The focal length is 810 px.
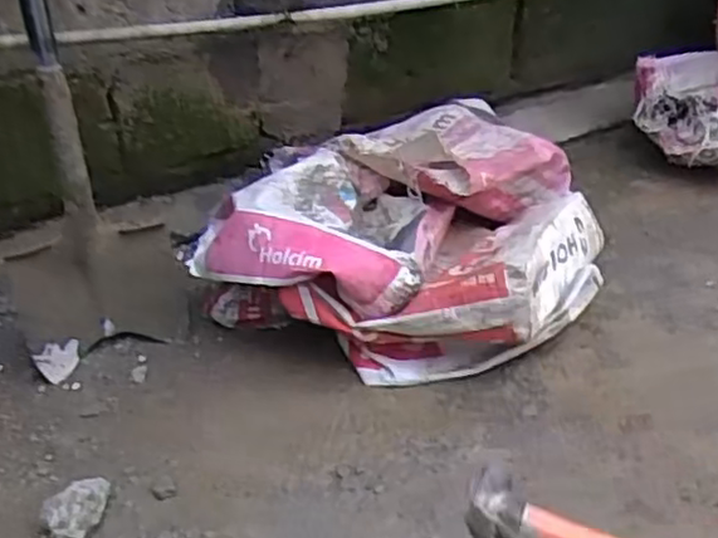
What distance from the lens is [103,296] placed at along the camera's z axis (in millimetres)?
1163

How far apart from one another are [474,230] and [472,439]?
44.5cm

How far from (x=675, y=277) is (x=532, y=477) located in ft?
1.66

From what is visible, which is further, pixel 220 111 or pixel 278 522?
pixel 220 111

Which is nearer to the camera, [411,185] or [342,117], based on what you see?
[411,185]

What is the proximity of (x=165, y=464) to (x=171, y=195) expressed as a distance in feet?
2.02

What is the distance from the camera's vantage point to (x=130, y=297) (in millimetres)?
1180

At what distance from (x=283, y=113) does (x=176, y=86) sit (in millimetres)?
216

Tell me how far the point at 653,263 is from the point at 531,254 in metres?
0.34

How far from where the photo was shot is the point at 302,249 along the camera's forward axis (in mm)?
1029

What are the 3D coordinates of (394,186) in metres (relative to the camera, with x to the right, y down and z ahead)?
(0.055, -0.128, 1.263)

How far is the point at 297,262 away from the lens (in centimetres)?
102.7

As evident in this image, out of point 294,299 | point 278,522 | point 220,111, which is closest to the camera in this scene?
point 278,522

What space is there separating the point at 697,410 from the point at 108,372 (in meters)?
0.78

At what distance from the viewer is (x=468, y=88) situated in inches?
67.77

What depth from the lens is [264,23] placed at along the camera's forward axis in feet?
4.46

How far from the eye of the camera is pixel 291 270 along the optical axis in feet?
3.39

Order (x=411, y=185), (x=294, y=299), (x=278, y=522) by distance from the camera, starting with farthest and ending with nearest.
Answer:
(x=411, y=185) → (x=294, y=299) → (x=278, y=522)

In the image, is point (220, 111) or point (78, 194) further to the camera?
point (220, 111)

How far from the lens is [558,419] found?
3.272 ft

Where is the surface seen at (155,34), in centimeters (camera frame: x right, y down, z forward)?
(-32.3, -37.2, 129.4)

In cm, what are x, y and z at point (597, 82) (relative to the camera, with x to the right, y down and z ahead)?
(52.9, -41.4, 179.7)

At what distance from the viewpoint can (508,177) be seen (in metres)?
1.23
